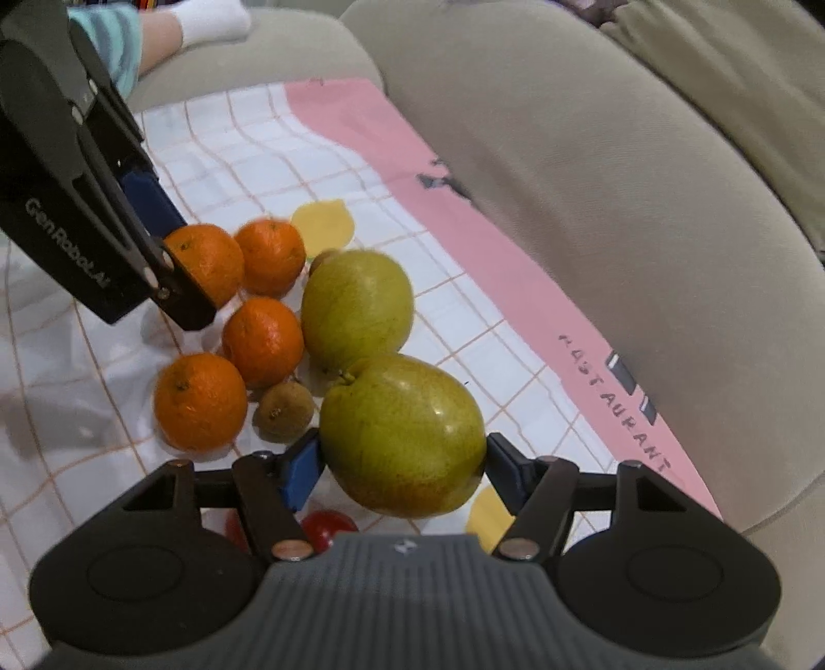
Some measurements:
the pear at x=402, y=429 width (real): 0.06 m
